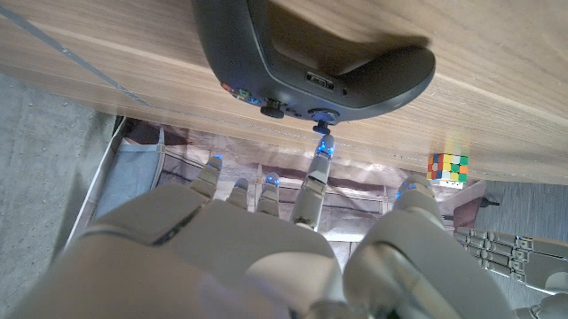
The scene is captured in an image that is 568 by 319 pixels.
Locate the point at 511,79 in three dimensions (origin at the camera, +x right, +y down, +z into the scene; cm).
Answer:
(17.3, -6.2, 15.3)

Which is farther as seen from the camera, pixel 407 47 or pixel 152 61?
pixel 152 61

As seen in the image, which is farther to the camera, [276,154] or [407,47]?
[276,154]

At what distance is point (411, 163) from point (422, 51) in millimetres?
653

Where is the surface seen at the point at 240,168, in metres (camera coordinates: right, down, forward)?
(-0.166, 0.007, 0.710)

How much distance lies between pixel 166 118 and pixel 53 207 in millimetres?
354

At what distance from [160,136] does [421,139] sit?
0.737 meters

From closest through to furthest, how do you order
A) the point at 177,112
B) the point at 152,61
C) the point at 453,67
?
the point at 453,67
the point at 152,61
the point at 177,112

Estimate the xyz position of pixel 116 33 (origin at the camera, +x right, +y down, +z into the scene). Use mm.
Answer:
(-153, -110, 178)

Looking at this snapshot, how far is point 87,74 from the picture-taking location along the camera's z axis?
294mm

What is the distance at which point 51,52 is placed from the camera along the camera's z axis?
0.239 meters

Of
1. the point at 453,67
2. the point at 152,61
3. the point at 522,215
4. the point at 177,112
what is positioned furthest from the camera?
the point at 522,215

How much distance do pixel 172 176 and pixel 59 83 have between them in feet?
1.147

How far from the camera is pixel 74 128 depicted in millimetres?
547

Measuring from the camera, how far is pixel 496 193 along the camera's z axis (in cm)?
163.1

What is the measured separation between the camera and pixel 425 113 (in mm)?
245

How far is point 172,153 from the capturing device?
0.676 meters

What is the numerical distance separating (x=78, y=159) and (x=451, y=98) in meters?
0.859

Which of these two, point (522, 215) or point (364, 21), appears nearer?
point (364, 21)

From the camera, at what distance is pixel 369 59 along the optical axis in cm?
15.6

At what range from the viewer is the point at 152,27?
0.531 feet

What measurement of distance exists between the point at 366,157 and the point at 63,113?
878mm

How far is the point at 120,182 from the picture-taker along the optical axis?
602mm
